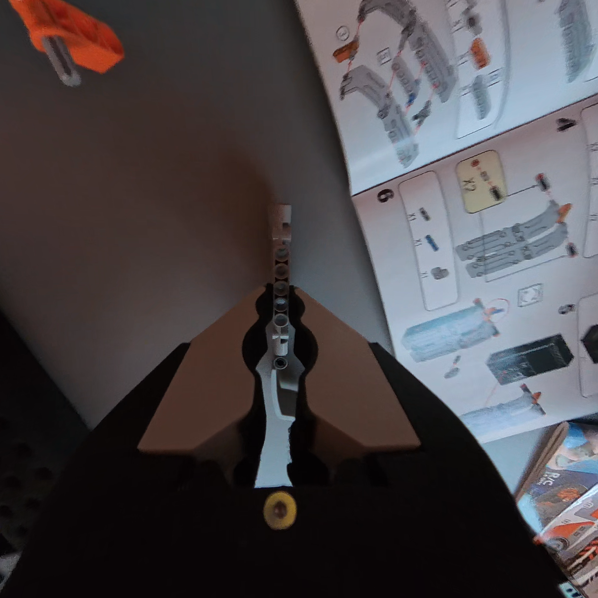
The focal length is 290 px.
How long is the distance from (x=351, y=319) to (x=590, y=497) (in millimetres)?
229

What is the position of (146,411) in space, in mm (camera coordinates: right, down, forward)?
(-39, 29, 69)

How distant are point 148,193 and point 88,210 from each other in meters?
0.034

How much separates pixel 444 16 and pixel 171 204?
136 millimetres

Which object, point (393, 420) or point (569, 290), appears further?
point (569, 290)

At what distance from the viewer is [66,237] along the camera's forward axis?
0.491 ft

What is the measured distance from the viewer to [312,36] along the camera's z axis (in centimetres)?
11.6

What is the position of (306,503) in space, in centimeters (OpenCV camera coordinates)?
(0.1, 3.7, 5.0)

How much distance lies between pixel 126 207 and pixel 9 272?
8.2 cm

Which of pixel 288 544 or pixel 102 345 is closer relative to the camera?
pixel 288 544

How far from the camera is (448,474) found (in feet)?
0.194

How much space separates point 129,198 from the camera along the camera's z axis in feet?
0.476

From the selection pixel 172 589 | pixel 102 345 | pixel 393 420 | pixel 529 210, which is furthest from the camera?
pixel 102 345

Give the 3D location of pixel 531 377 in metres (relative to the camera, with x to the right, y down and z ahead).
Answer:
(0.142, 0.049, 0.183)

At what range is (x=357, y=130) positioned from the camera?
12.5 centimetres

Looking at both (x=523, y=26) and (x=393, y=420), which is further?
(x=523, y=26)

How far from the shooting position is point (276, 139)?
0.139 meters

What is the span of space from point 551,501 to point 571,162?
0.233 m

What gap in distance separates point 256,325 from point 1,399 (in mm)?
175

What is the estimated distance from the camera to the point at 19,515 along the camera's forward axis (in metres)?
0.182

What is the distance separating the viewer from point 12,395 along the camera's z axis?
159mm

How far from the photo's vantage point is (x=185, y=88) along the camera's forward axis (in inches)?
5.17

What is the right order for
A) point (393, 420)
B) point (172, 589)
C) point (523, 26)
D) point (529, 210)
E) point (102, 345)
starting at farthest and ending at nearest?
point (102, 345)
point (529, 210)
point (523, 26)
point (393, 420)
point (172, 589)
